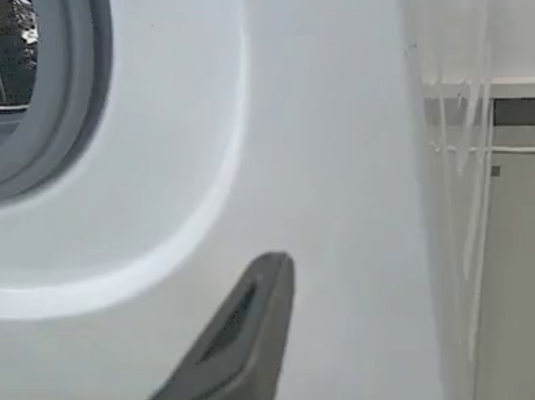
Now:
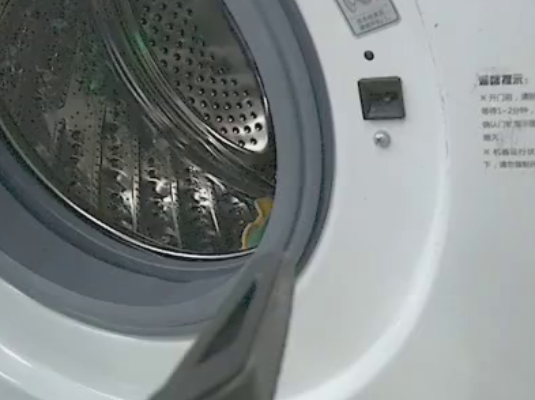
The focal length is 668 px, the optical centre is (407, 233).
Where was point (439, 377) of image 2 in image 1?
[273, 240]
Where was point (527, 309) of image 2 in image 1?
[361, 159]
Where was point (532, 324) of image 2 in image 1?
[370, 176]
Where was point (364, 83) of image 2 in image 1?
out of view
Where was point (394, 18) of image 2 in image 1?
out of view
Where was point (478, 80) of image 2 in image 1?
out of view
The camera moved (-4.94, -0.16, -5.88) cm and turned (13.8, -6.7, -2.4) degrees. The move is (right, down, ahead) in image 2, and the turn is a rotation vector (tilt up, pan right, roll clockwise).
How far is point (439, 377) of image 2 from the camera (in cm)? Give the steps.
In image 1: (273, 240)
Lens distortion: small
Without the rotation = (273, 240) rotated by (-13.8, 6.7, 2.4) degrees = (347, 399)
Shift in x = 347 - 439 = -92 px
Pixels from centre = 347 - 407 = -60 px
Depth = (focal length * move right - pixels from centre * move ahead) / shift = (668 * (-4.94) - (-60) * (-5.88)) / (-92) = (-3299.92 - 352.8) / (-92) = -3652.72 / (-92) = 39.7 cm
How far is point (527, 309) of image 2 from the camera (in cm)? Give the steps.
In image 1: (361, 159)
Lens distortion: small
Without the rotation = (361, 159) rotated by (-13.8, 6.7, 2.4) degrees = (439, 321)
Shift in x = 439 - 527 = -88 px
Pixels from centre = 439 - 407 = 32 px
Depth = (focal length * move right - pixels from centre * move ahead) / shift = (668 * (-4.94) - 32 * (-5.88)) / (-88) = (-3299.92 - (-188.16)) / (-88) = -3111.76 / (-88) = 35.4 cm
